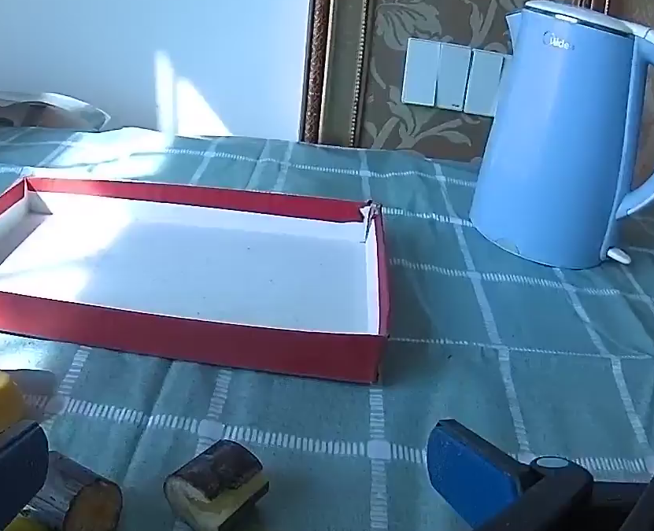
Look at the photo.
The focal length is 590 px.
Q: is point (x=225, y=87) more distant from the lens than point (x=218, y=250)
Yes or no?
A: Yes
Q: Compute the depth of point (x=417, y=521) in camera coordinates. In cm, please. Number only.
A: 26.1
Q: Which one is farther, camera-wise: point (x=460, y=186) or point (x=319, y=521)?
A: point (x=460, y=186)
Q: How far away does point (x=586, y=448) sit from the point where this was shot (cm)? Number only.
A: 31.6
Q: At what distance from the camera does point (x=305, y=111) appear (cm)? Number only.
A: 76.0
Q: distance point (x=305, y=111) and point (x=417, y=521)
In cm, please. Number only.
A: 59.9
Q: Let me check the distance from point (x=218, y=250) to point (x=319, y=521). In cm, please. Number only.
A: 25.2
